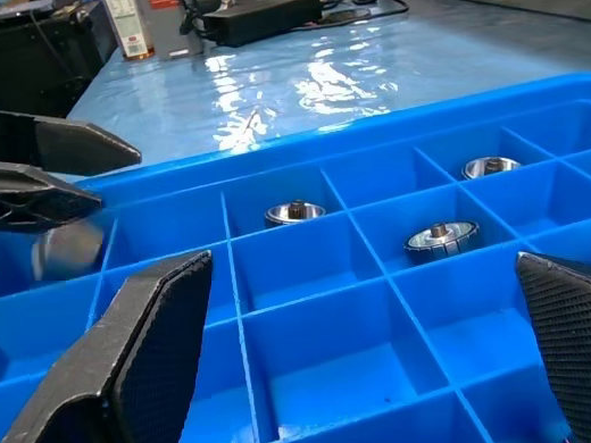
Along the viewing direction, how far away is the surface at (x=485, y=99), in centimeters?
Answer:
24.9 cm
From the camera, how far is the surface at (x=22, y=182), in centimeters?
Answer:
17.1 cm
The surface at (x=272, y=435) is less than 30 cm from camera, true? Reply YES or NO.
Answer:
YES
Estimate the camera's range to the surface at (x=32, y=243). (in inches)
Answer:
8.6 in
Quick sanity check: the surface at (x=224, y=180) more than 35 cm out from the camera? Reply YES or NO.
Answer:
NO
